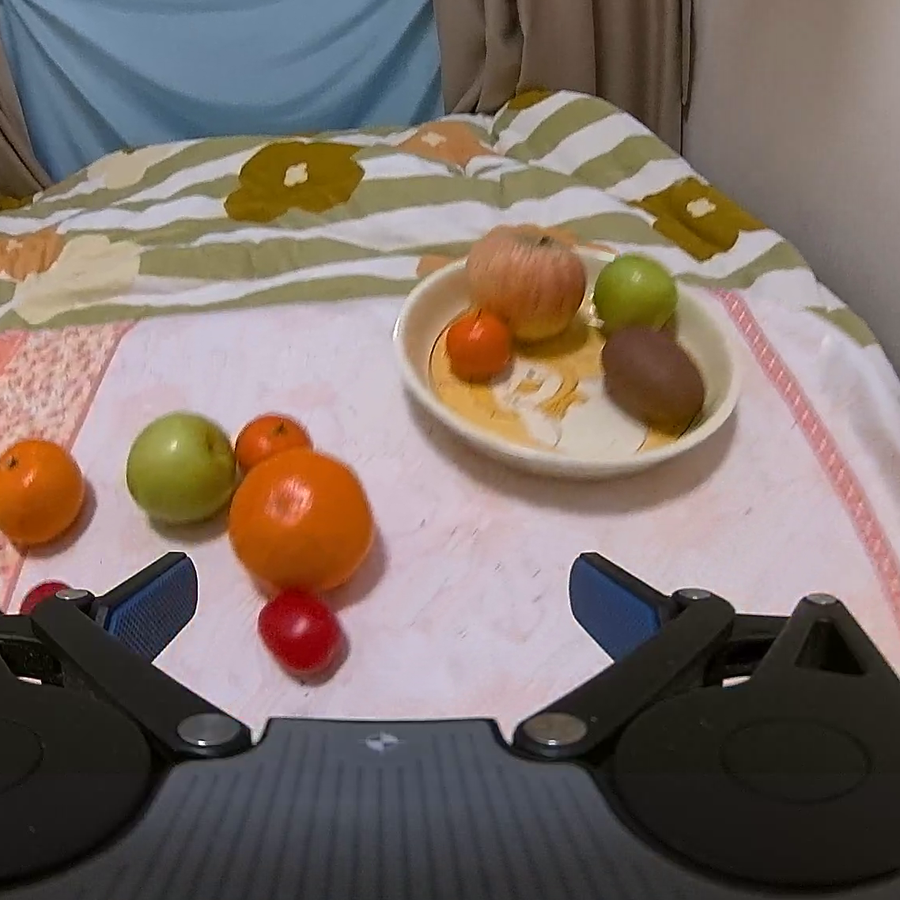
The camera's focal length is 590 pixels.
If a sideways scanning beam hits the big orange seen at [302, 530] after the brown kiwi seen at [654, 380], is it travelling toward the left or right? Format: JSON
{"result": "left"}
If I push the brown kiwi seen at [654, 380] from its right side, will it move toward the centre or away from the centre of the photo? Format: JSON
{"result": "toward the centre"}
